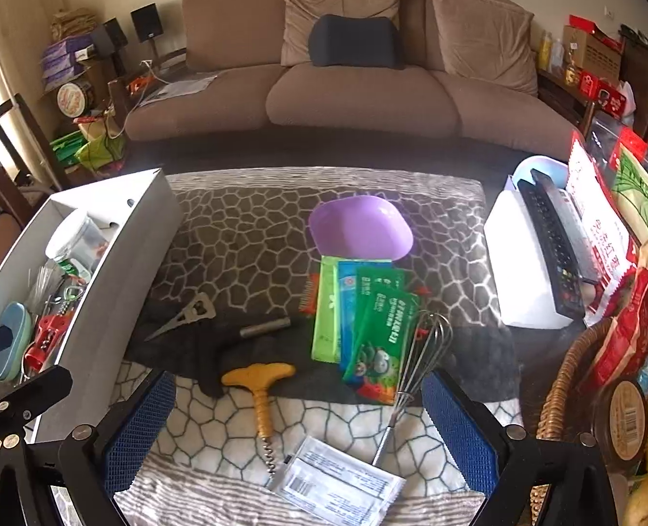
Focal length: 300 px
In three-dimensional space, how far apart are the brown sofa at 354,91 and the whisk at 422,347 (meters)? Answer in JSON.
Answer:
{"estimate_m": 0.850}
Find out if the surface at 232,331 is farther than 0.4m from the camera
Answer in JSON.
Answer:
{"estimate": false}
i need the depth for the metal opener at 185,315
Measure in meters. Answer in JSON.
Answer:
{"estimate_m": 0.336}
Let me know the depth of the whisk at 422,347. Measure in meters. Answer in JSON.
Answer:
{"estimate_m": 0.307}
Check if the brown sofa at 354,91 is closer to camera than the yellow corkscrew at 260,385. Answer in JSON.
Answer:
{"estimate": false}
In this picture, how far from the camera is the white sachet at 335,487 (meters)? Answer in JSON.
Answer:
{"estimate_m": 0.216}
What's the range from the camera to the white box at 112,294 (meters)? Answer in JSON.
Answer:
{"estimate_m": 0.274}
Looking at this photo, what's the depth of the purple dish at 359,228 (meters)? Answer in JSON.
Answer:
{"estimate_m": 0.423}
